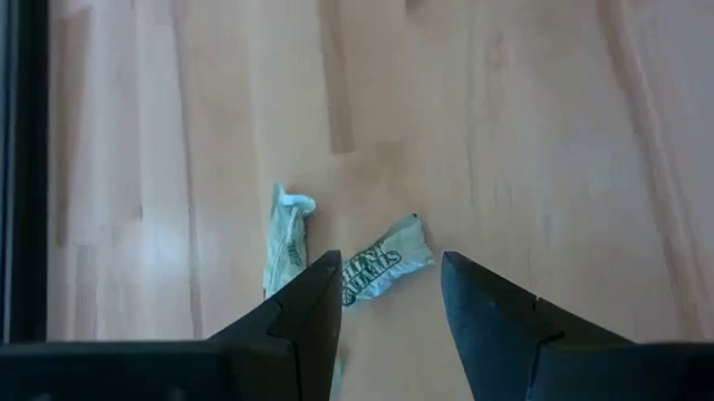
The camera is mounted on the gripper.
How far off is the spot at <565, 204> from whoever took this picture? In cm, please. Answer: Around 12.9 cm.
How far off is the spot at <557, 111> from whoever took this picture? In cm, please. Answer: Around 13.3 cm.
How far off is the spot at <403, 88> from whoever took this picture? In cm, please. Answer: Around 15.9 cm.
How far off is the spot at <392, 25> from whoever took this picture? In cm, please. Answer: Around 16.5 cm.
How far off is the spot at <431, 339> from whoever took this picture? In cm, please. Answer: Around 14.2 cm.
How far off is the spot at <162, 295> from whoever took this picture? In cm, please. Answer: Around 20.2 cm.
